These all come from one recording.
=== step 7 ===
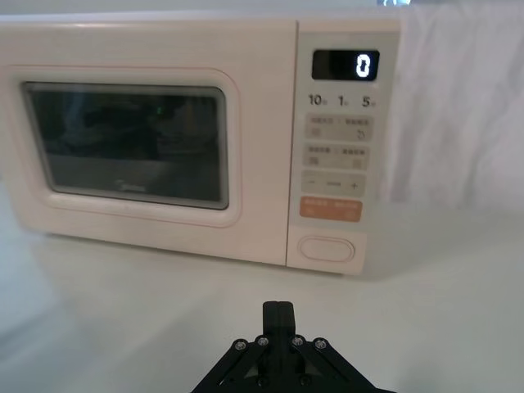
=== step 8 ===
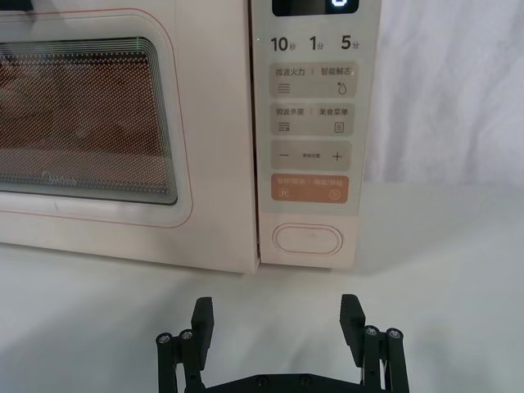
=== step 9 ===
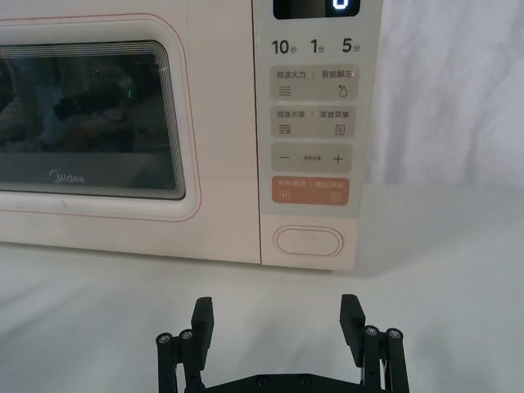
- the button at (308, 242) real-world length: 57 mm
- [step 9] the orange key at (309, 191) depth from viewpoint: 249 mm
